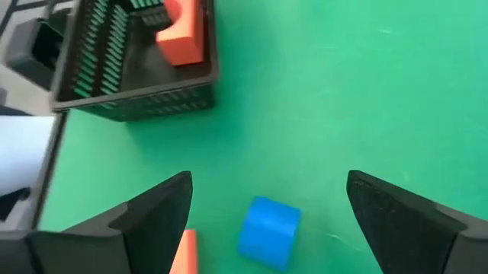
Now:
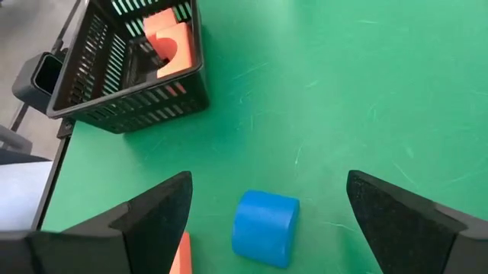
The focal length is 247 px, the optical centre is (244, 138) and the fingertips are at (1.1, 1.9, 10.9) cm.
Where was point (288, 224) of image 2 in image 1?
[293, 235]
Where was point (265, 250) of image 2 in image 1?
[269, 255]
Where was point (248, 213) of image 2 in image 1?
[256, 221]
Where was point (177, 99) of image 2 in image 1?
[186, 99]
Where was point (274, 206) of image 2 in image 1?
[280, 214]
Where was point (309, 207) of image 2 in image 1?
[310, 216]
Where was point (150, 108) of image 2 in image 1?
[158, 105]
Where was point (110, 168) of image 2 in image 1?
[111, 157]
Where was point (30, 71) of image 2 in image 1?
[24, 39]
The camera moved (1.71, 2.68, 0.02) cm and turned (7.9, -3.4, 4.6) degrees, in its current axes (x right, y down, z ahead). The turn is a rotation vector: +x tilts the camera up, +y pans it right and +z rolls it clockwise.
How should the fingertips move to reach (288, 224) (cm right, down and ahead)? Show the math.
In image 1: (293, 235)
Lens distortion: small
Corrected for the turn = (293, 235) rotated by (-7.9, 3.4, -4.6) degrees = (322, 273)
Disparity in y = 273 - 224 = 49 px
Pixels from centre = 273 - 138 = 135 px
Depth = (focal length * move down - pixels from centre * move ahead) / disparity = (247 * 2.68 - 135 * 0.02) / 49 = (661.96 - 2.7) / 49 = 659.26 / 49 = 13.5 cm
Right of the camera = (x - centre x) * depth / focal length = (288 - 244) * 13.5 / 247 = 2.4 cm
Down from the camera = (y - centre y) * depth / focal length = (224 - 138) * 13.5 / 247 = 4.7 cm
Offset = (right, down, depth) - fingertips = (2.4, 4.7, 13.5) - (1.1, 1.9, 10.9) = (1.3, 2.8, 2.6) cm
Between the fingers? no
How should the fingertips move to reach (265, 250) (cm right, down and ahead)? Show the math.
In image 1: (269, 255)
Lens distortion: small
Corrected for the turn = (269, 255) rotated by (-7.9, 3.4, -4.6) degrees = (298, 298)
Disparity in y = 298 - 250 = 48 px
Pixels from centre = 298 - 138 = 160 px
Depth = (focal length * move down - pixels from centre * move ahead) / disparity = (247 * 2.68 - 160 * 0.02) / 48 = (661.96 - 3.2) / 48 = 658.76 / 48 = 13.7 cm
Right of the camera = (x - centre x) * depth / focal length = (265 - 244) * 13.7 / 247 = 1.2 cm
Down from the camera = (y - centre y) * depth / focal length = (250 - 138) * 13.7 / 247 = 6.2 cm
Offset = (right, down, depth) - fingertips = (1.2, 6.2, 13.7) - (1.1, 1.9, 10.9) = (0.1, 4.3, 2.8) cm
Between the fingers? no
